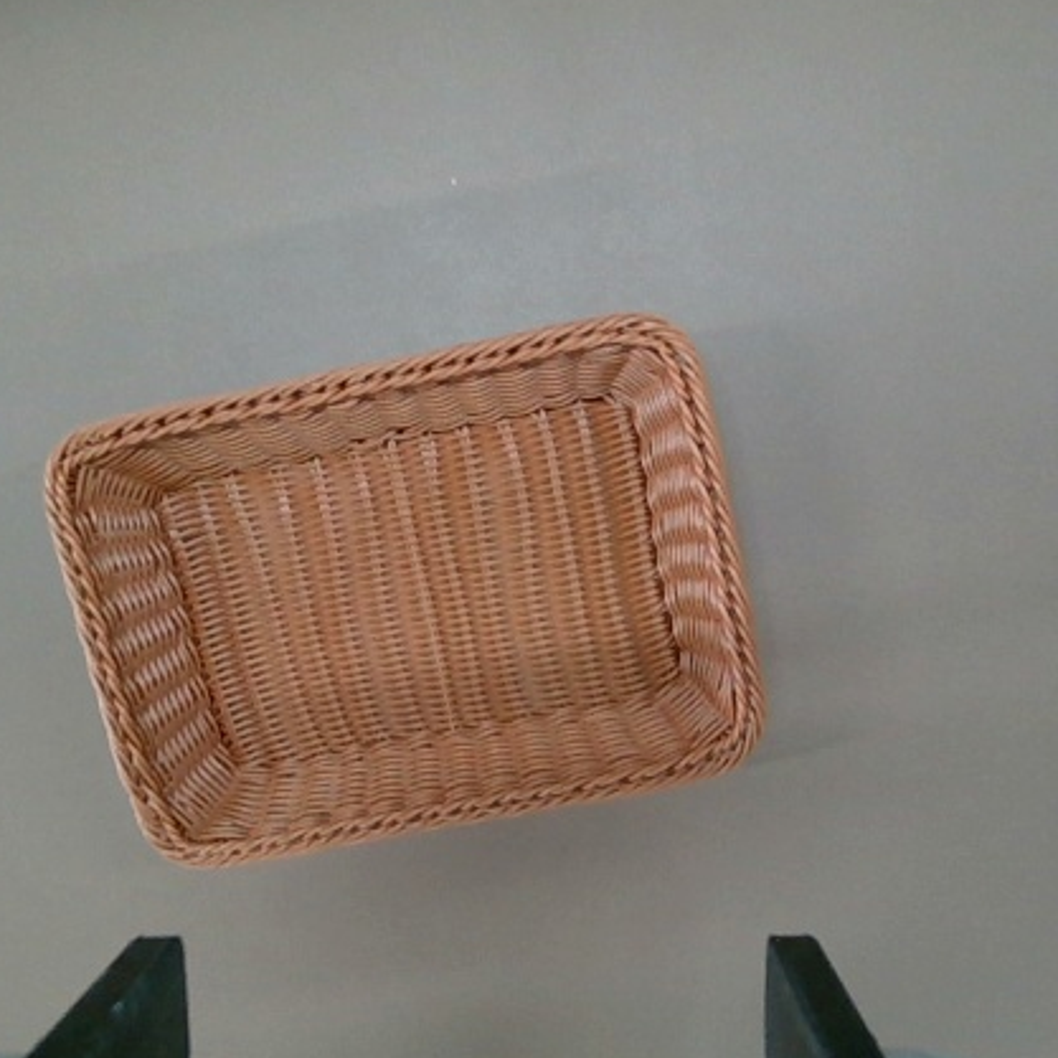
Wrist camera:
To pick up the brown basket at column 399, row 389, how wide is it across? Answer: That'd be about 24.0 centimeters.
